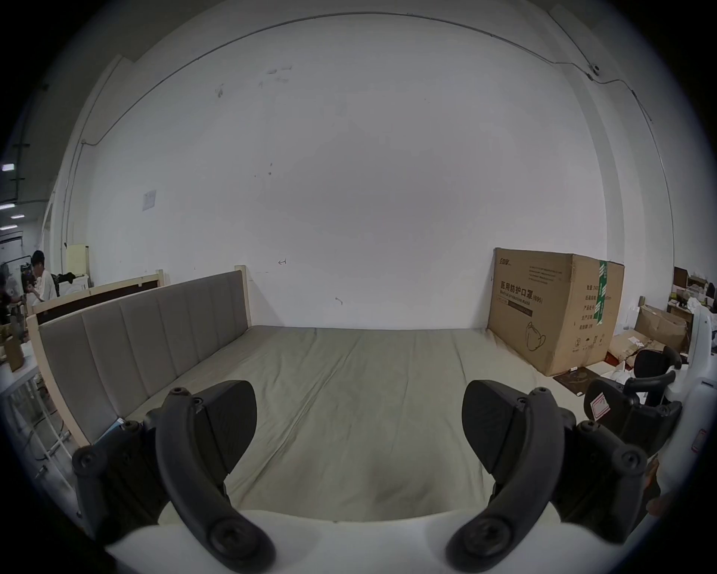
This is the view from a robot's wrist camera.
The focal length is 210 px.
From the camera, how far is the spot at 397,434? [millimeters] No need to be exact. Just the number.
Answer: 453
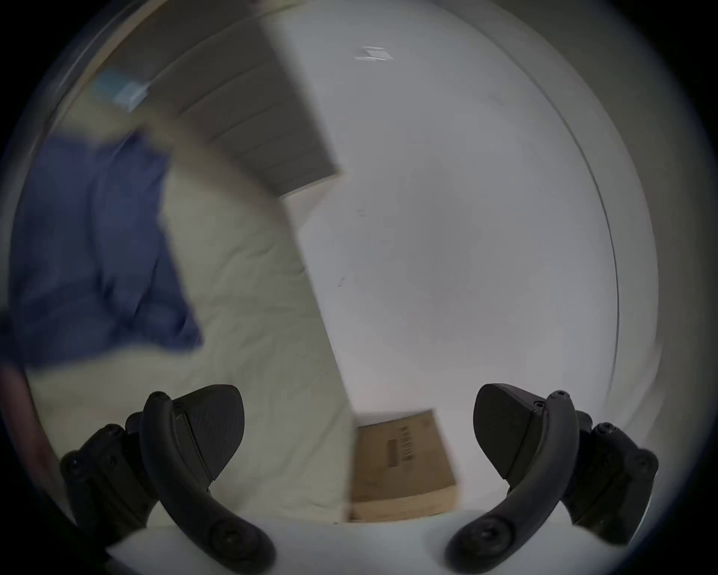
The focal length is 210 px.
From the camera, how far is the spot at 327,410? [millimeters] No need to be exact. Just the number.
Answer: 760
